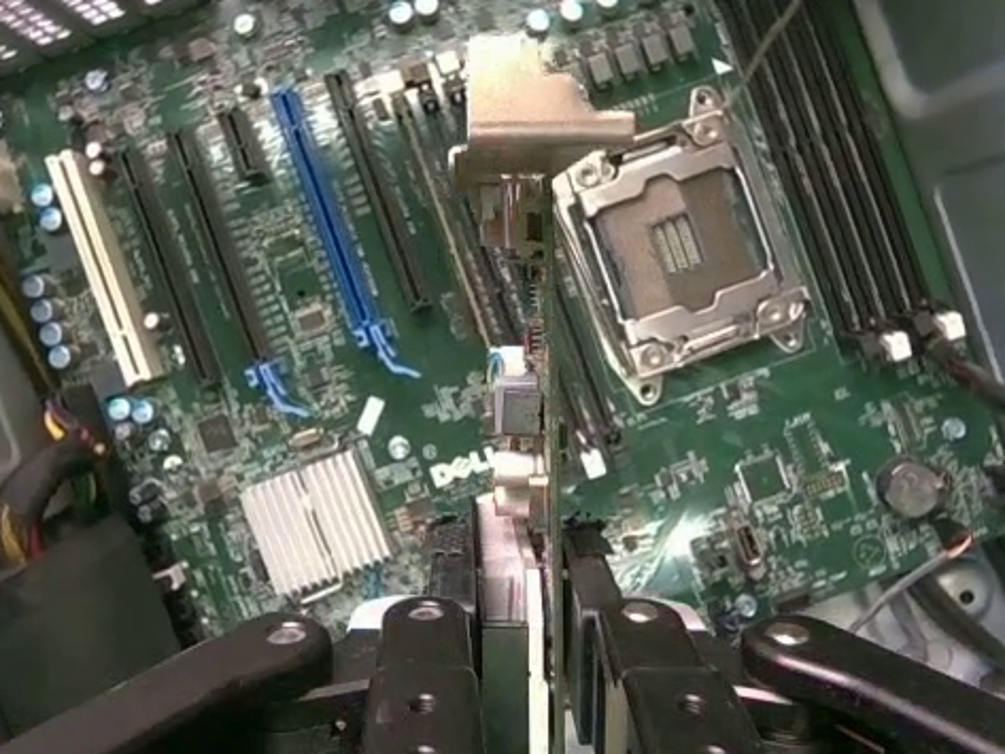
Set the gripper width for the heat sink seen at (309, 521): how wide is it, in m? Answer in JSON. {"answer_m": 0.043}
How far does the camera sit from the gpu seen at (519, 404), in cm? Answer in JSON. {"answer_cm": 14.9}
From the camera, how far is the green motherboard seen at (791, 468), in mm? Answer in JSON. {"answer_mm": 305}
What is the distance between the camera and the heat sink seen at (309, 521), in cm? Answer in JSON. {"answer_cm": 29.7}
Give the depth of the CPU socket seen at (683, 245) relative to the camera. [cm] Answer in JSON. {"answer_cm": 30.1}
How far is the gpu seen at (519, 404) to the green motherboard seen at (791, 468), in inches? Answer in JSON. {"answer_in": 7.7}
